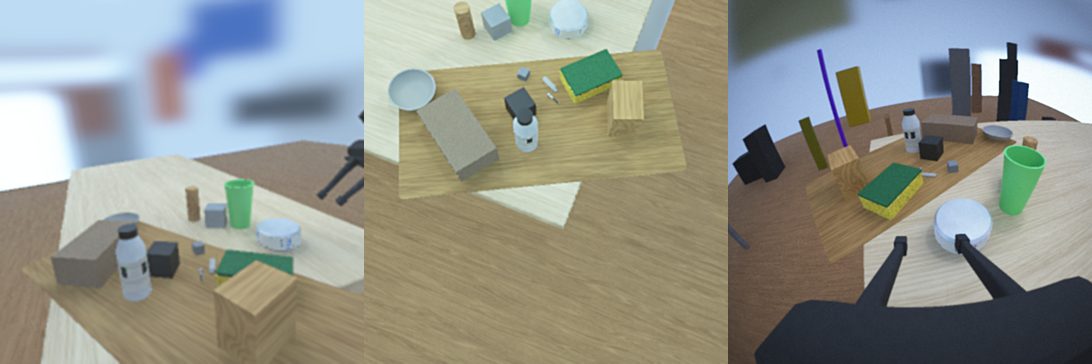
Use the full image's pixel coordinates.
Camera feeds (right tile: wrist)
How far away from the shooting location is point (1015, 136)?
49.2 centimetres

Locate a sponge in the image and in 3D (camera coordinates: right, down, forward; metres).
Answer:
(891,189), at (-0.031, 0.014, 0.301)

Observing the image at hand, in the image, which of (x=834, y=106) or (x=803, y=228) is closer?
(x=803, y=228)

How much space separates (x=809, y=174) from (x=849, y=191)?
2109mm

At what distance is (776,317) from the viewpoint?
685 millimetres

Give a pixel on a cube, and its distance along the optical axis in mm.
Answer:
[931, 147], 405 mm

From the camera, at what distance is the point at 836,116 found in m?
1.88

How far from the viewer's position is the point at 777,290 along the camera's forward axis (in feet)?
2.79

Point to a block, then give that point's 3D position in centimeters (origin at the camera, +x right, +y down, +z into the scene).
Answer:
[952,166], at (9.0, -3.3, 36.6)

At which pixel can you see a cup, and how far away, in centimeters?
(1019,177), 20.8 centimeters

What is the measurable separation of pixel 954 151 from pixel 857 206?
0.28 meters

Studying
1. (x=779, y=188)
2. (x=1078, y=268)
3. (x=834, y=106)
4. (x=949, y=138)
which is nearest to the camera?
(x=1078, y=268)

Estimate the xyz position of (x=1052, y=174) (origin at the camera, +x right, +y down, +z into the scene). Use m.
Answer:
(0.340, -0.025, 0.325)

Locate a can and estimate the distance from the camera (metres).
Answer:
(962, 222), 0.227 metres

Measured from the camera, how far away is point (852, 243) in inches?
10.48

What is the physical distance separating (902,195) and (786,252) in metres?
1.41

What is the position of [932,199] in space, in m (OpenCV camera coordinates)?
(0.041, 0.032, 0.321)

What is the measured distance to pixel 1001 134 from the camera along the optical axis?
19.63 inches

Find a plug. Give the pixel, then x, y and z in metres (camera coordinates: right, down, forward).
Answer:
(929, 175), at (0.041, -0.014, 0.372)

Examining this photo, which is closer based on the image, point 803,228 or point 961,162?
point 961,162

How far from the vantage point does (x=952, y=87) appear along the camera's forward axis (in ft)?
5.42

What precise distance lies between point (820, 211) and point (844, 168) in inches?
4.43

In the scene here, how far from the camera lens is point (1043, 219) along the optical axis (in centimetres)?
23.8
